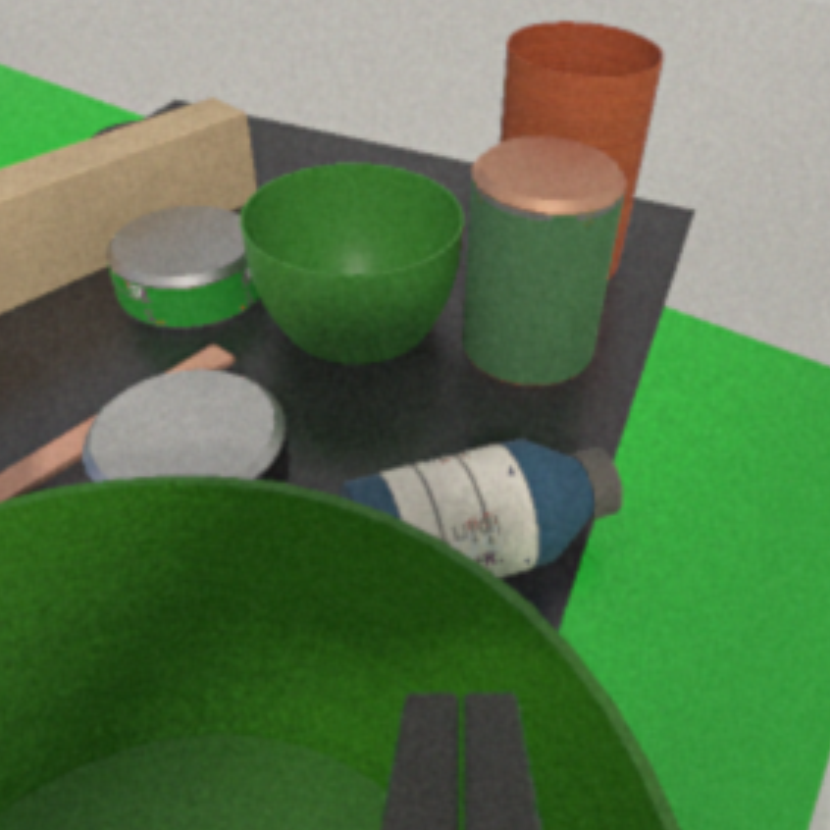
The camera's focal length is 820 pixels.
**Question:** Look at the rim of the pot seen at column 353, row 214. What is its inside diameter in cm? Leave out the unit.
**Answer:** 11.3

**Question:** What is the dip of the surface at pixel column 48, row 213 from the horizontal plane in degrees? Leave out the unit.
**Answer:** 90

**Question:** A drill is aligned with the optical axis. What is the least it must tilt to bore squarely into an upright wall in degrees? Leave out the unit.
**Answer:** 43

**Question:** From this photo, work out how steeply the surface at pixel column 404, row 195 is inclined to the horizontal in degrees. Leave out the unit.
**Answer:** 87

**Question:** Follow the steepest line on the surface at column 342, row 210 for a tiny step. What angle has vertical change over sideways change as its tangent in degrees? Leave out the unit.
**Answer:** 81

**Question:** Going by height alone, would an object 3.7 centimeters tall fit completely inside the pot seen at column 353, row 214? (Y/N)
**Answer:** Y

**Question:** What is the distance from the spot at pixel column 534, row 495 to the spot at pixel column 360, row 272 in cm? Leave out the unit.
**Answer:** 24.0

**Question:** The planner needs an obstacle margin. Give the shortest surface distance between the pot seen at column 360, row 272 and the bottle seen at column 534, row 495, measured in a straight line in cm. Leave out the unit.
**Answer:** 9.8

